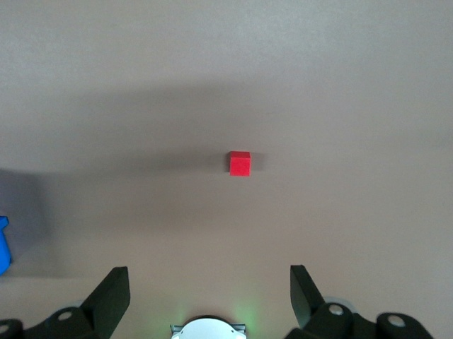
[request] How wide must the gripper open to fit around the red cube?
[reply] 36 mm.
